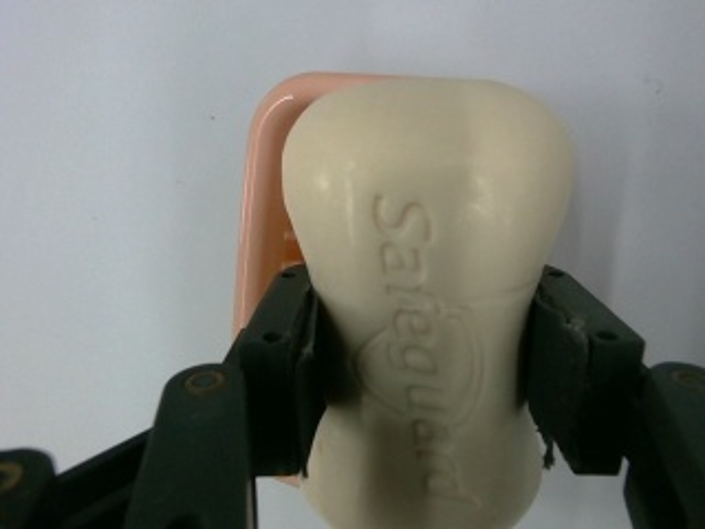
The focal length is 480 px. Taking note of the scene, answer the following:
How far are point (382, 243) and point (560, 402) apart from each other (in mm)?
39

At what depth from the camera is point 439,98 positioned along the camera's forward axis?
80 mm

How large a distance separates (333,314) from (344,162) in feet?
0.088

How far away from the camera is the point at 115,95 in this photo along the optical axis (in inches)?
7.71

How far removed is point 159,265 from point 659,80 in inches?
7.22

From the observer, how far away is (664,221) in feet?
0.412

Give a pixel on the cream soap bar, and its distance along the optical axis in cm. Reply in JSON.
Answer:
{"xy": [430, 221], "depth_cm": 7.7}

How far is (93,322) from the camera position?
0.217 metres

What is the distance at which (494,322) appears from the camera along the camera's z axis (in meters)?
0.081

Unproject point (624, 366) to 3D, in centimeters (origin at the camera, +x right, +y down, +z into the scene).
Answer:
(4.0, 1.5, 6.8)

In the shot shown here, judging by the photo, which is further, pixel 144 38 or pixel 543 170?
pixel 144 38

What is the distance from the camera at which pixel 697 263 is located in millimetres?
124

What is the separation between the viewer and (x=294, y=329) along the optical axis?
79mm

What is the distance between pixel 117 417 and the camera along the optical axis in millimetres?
218

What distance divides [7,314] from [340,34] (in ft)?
0.681

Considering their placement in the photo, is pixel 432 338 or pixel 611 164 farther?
pixel 611 164

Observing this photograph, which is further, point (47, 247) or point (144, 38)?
point (47, 247)

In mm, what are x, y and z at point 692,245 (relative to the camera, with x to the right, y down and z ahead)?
(92, -5, 124)
